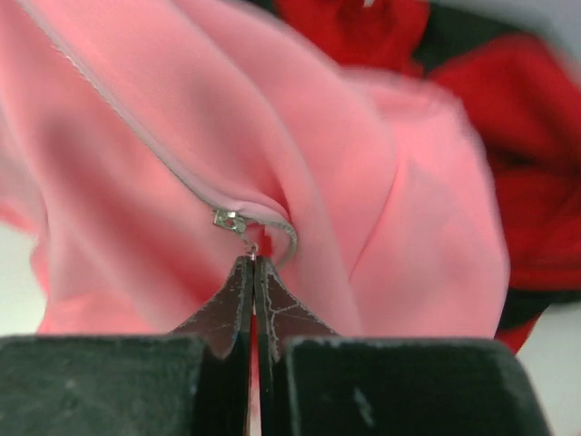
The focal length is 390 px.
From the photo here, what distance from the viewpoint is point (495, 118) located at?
42.2 cm

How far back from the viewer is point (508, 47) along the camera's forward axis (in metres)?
0.428

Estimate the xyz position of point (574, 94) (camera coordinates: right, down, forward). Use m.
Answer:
(0.266, -0.117, 0.390)

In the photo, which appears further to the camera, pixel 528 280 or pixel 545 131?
pixel 545 131

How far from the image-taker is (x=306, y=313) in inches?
3.57

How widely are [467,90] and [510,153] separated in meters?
0.089

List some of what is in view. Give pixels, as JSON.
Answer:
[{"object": "zipper track", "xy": [133, 124]}, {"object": "slider", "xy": [229, 219]}]

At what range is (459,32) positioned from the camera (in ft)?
1.664

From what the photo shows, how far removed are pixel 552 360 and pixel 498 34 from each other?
0.376 meters

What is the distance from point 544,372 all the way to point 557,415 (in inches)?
1.55

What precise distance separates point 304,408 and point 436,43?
1.817 ft

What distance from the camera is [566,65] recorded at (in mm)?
416

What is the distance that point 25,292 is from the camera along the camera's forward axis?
386 mm

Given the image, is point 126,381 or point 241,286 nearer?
point 126,381

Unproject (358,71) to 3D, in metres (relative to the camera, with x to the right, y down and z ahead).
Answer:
(0.076, -0.166, 0.452)

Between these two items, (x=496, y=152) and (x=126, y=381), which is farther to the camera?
(x=496, y=152)

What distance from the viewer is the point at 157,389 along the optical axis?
31 millimetres

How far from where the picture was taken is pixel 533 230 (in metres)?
0.398
